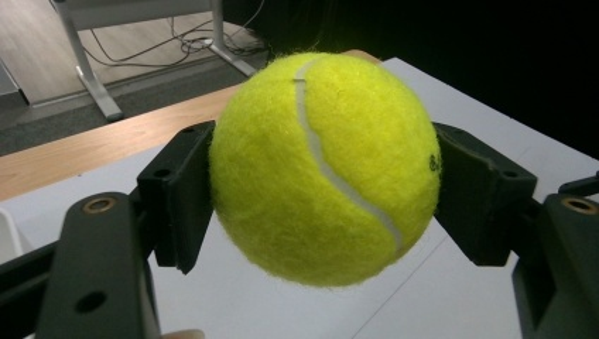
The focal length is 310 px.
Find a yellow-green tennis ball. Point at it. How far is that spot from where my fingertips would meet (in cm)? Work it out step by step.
Where the fingertips would meet: pixel (312, 156), depth ≈ 10.8 cm
Yellow-green tennis ball: pixel (325, 158), depth ≈ 7.3 cm
Forward = object depth - fingertip depth = 7.3 - 10.8 = -3.5 cm
Right of the fingertips ≈ 0.2 cm
Down from the fingertips ≈ 0.2 cm
Distance = √(forward² + right² + down²) = √((-3.5)² + 0.2² + 0.2²) = 3.5 cm
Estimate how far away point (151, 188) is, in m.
0.074
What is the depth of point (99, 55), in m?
1.885
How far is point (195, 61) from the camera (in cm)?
200.0
